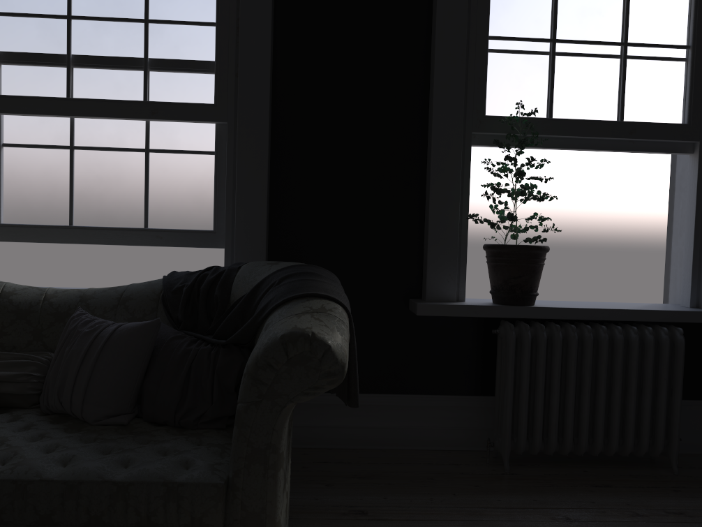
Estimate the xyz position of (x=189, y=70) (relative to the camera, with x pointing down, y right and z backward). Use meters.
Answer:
(-1.10, -0.92, -3.55)

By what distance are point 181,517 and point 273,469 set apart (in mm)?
345

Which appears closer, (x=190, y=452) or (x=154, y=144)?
(x=190, y=452)

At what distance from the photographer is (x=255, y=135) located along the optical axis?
11.6 feet

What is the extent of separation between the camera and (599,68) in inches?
144

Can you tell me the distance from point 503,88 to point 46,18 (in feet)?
8.62

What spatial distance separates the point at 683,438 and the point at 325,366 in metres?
2.89

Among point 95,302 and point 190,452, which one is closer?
point 190,452

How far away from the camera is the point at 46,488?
2.03 m

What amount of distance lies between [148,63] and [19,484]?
2395 mm

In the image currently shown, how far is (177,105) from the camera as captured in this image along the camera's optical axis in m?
3.52

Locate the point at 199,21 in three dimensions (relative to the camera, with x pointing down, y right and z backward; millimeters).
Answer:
(-1374, -858, -3540)

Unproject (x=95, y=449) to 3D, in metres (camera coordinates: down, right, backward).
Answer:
(0.68, -0.94, -2.26)

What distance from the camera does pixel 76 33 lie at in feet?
11.5

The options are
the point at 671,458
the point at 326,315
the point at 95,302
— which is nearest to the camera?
the point at 326,315

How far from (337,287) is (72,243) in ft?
6.21

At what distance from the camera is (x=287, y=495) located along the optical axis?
2359mm

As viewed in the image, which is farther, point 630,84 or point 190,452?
point 630,84

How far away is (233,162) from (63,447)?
1.84m

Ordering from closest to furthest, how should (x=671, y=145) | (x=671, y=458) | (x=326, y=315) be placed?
1. (x=326, y=315)
2. (x=671, y=458)
3. (x=671, y=145)

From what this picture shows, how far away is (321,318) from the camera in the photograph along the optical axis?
2192 mm

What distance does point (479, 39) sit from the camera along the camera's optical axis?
11.8ft

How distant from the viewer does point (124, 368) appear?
259 cm
